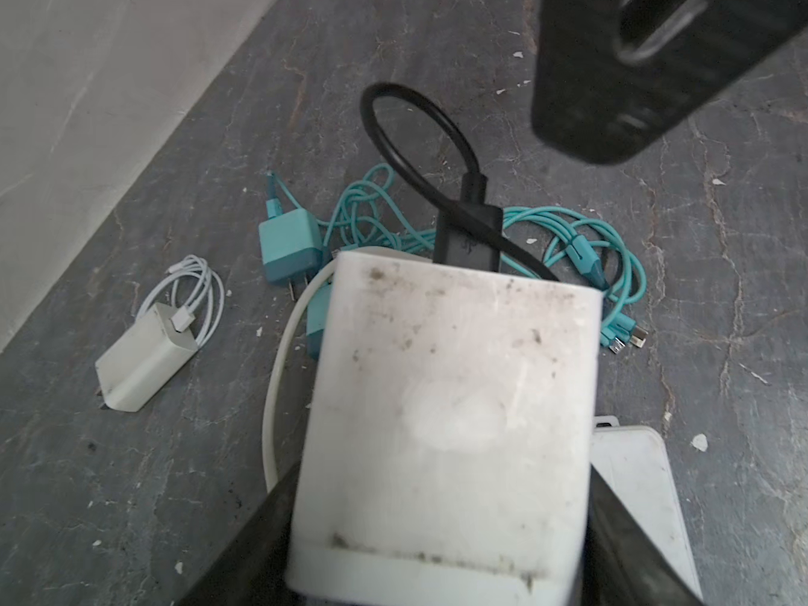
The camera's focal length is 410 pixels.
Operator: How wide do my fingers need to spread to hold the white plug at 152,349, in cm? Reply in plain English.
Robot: For the white plug at 152,349, the width is 4.7 cm.
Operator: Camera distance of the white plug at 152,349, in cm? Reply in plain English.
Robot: The distance from the camera to the white plug at 152,349 is 28.6 cm.
